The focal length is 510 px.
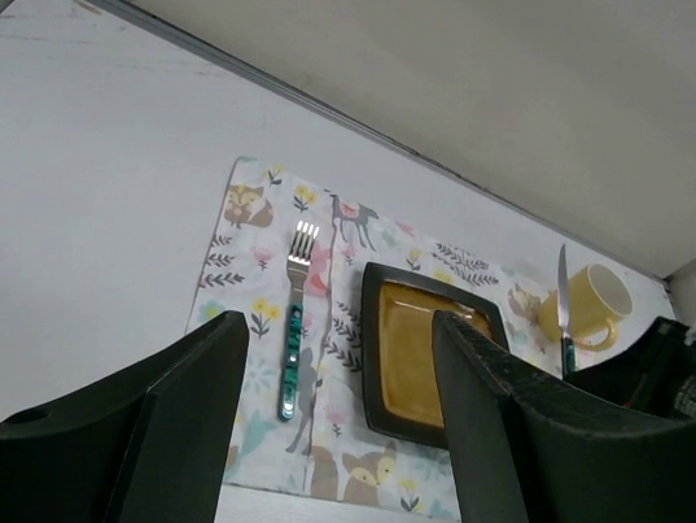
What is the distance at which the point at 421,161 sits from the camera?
2.533ft

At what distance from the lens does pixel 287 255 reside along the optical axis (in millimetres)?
539

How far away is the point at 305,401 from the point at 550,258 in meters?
0.517

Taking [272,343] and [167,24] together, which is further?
[167,24]

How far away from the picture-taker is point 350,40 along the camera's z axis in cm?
66.5

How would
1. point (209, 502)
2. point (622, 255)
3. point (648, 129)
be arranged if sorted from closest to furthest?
point (209, 502) → point (648, 129) → point (622, 255)

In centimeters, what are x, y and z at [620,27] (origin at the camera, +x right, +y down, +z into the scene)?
(34.4, -29.5, 63.0)

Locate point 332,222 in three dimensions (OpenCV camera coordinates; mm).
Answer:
(-18, -46, 599)

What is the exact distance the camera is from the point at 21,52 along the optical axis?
20.31 inches

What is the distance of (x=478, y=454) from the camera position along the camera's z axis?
93 mm

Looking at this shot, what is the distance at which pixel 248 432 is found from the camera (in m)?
0.415

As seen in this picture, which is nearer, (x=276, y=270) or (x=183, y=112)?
(x=276, y=270)

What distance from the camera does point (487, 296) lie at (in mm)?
667

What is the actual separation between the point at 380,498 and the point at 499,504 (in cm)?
39.5

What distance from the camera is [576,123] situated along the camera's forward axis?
743 millimetres

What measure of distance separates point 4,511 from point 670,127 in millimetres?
886

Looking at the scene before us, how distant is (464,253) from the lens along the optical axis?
69.2 cm

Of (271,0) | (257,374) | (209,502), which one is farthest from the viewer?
(271,0)

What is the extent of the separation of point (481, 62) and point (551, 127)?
159mm

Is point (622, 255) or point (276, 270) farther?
point (622, 255)

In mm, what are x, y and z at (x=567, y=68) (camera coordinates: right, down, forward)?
(296, -261, 677)

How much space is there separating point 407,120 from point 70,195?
47.6cm

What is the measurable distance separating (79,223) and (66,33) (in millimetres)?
261
